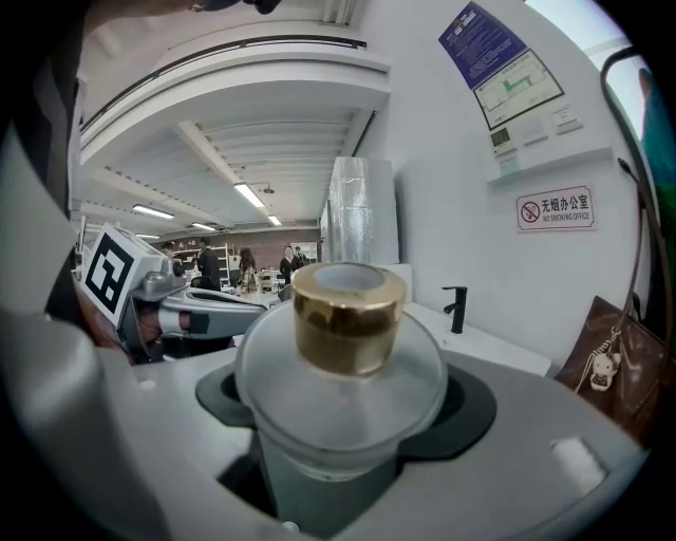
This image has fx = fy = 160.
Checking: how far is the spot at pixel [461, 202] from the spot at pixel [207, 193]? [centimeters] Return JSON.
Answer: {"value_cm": 409.5}
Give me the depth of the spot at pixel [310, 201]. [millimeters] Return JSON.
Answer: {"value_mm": 3608}
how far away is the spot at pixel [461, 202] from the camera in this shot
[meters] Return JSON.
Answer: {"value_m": 0.549}
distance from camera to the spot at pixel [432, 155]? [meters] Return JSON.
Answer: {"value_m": 0.649}
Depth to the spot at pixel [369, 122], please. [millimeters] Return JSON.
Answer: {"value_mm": 1311}
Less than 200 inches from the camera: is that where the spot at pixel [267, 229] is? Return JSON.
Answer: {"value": true}
